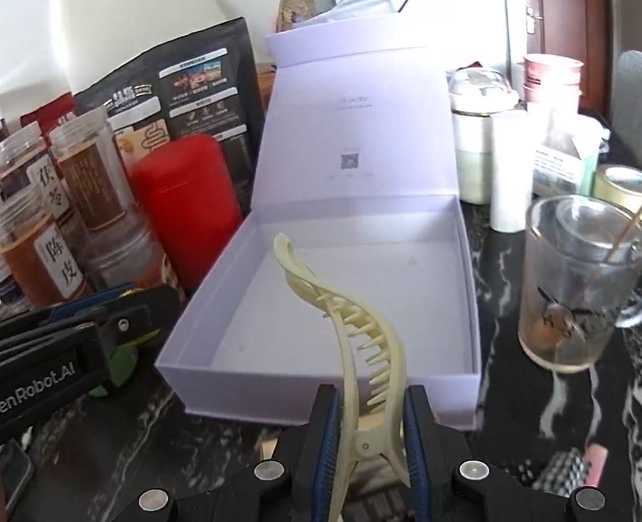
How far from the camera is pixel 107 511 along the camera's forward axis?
215mm

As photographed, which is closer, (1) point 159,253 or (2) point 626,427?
(2) point 626,427

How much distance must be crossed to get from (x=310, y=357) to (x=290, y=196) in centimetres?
18.2

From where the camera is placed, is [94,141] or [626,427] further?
[94,141]

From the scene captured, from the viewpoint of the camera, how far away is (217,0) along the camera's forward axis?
24.47 inches

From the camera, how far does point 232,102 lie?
427 millimetres

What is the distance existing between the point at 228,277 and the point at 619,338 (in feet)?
1.160

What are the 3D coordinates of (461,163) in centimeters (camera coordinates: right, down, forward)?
(15.9, -11.5, 41.4)

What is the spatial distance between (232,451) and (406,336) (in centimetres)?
16.2

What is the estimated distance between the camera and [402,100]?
0.407 metres

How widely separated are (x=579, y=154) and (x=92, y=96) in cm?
59.4

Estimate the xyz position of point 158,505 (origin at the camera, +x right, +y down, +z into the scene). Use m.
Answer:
(-0.034, 0.046, 0.059)

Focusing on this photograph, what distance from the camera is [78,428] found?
0.939 feet

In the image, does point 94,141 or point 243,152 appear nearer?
point 94,141

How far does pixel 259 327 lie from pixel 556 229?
0.848 feet

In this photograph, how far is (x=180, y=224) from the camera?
0.363m

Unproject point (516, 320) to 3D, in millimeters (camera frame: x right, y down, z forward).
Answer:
(161, 48, 287)

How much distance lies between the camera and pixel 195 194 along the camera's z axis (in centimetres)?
35.7

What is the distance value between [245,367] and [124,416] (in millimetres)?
125

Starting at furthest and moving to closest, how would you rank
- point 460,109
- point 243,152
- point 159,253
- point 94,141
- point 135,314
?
point 243,152 > point 460,109 > point 159,253 > point 94,141 > point 135,314

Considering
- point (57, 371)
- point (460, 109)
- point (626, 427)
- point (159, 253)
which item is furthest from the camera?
point (460, 109)

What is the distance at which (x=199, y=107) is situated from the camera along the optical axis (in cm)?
42.4

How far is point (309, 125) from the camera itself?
433 mm
